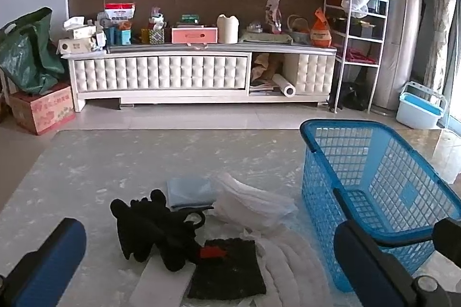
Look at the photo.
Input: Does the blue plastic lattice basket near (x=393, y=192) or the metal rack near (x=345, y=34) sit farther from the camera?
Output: the metal rack
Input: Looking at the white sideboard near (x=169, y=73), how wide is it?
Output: 0.35 m
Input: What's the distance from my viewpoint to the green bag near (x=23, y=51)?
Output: 1.32 m
